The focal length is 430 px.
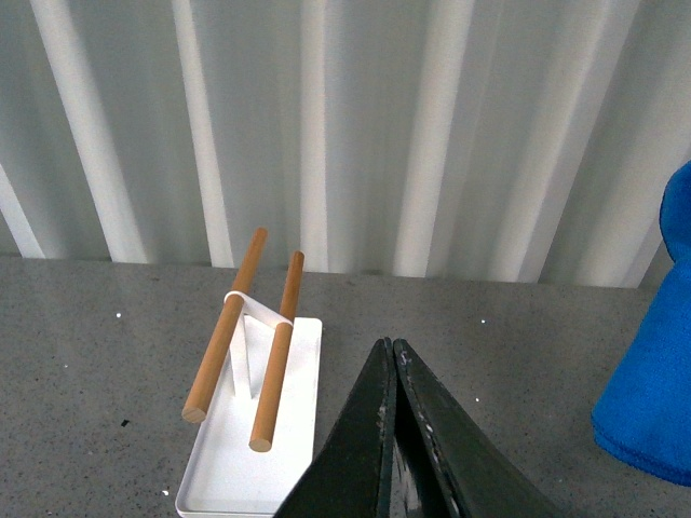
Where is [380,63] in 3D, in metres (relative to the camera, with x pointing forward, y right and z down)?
(0.513, 0.042, -0.242)

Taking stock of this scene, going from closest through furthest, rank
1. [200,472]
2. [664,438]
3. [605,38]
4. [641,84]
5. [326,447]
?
1. [326,447]
2. [664,438]
3. [200,472]
4. [605,38]
5. [641,84]

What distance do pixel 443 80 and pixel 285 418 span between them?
0.42 metres

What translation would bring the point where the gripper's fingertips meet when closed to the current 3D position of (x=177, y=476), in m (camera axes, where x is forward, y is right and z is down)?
(0.269, -0.154, 0.162)

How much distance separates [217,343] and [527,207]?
477 mm

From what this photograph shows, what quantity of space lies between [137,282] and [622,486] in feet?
2.02

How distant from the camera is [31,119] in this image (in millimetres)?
566

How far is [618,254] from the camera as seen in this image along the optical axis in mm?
639

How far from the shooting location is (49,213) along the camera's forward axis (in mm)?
634

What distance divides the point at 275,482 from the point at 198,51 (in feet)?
1.47

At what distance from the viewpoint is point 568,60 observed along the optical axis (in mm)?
501

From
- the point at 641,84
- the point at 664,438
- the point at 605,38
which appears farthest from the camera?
the point at 641,84

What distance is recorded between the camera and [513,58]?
0.52m

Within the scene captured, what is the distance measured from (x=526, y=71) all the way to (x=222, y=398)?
20.44 inches

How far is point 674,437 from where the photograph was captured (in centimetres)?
23.5

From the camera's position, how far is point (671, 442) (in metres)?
0.24

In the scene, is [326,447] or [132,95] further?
[132,95]

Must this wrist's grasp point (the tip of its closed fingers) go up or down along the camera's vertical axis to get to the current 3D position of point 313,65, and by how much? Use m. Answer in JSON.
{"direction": "up", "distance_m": 0.252}

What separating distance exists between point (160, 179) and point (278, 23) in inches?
10.71

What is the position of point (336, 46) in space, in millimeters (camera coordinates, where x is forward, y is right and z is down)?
(478, -10, -244)

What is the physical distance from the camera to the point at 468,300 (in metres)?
0.62

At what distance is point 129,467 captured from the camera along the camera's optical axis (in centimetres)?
37.6

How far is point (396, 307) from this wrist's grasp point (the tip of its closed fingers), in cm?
49.9

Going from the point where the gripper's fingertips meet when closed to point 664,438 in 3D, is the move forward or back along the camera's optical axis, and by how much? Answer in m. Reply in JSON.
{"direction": "forward", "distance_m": 0.137}

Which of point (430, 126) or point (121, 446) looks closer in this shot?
point (121, 446)

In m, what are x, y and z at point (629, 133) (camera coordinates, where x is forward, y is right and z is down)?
(0.562, 0.375, -0.174)
